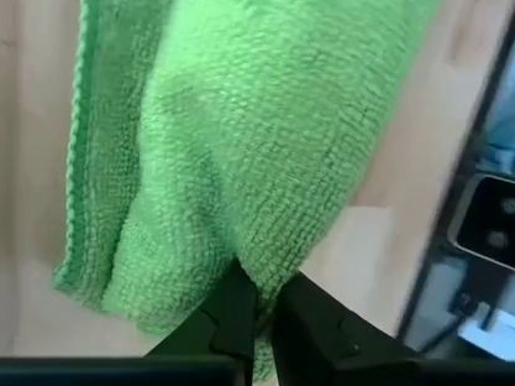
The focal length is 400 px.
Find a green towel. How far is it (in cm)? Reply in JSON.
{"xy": [241, 76], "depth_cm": 9.1}
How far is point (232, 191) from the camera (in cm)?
9.5
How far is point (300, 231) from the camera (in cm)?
9.5
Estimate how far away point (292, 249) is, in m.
0.095
